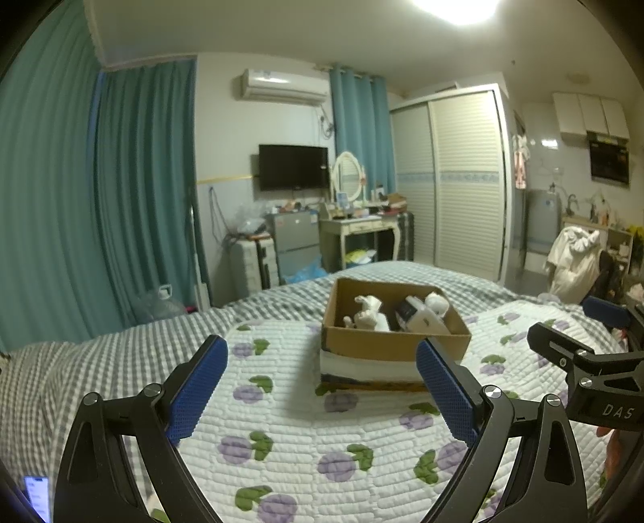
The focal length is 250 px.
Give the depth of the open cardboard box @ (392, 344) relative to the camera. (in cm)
30.2

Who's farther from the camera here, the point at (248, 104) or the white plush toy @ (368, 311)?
point at (248, 104)

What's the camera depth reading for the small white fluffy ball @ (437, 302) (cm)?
39.5

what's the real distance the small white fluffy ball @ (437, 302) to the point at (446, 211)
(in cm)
232.9

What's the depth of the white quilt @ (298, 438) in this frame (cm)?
26.5

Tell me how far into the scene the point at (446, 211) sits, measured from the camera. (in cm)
232.2

